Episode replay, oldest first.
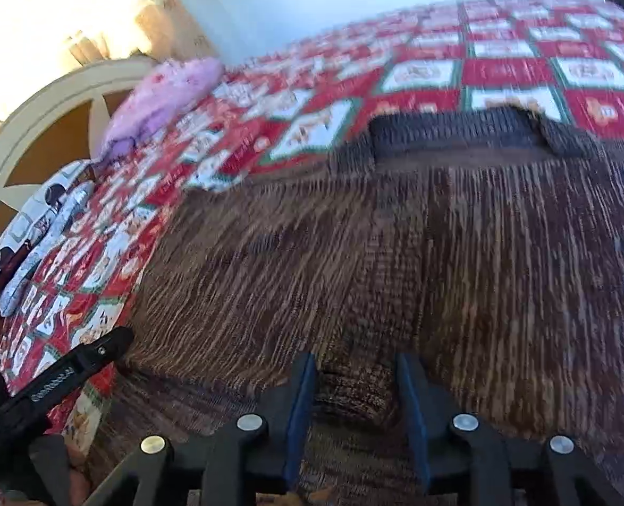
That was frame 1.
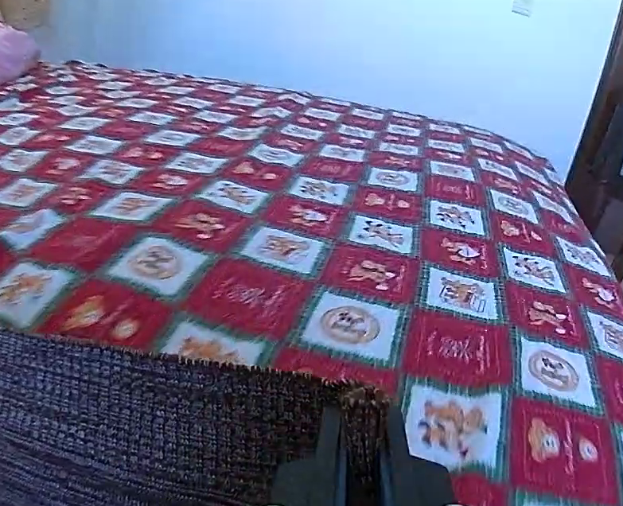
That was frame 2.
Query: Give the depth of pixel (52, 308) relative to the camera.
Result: 37.3 cm
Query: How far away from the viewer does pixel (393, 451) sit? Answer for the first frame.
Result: 9.4 cm
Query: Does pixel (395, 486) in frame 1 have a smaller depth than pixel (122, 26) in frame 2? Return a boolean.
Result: true
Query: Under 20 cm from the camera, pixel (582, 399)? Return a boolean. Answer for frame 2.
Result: false
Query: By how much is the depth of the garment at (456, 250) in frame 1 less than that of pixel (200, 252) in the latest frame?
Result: 34.1 cm
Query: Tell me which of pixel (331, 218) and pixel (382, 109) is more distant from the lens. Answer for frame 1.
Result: pixel (382, 109)
